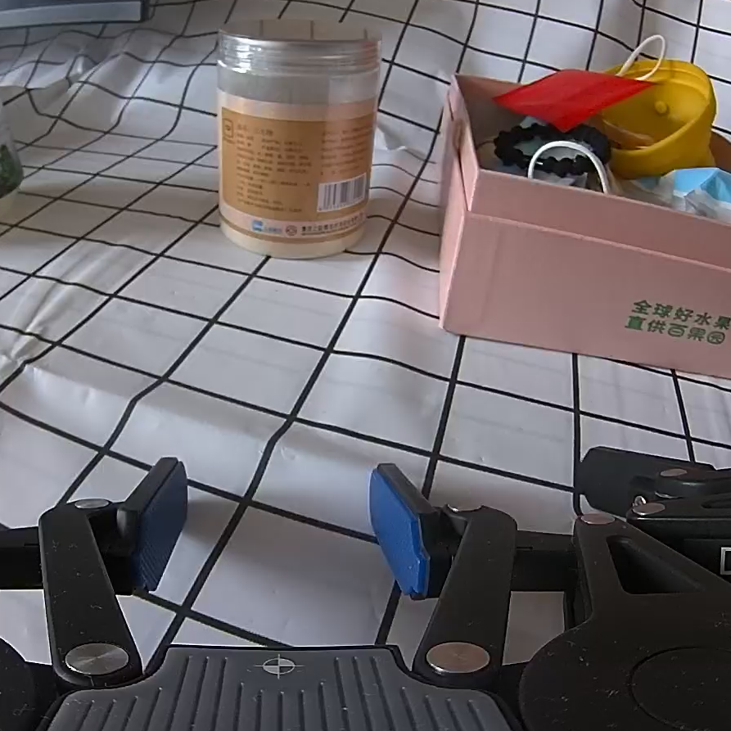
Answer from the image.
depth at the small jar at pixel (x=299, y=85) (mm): 228
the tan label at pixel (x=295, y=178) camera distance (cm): 25
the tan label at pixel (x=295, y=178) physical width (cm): 7
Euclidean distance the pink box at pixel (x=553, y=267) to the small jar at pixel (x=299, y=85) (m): 0.12
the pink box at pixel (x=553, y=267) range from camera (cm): 21
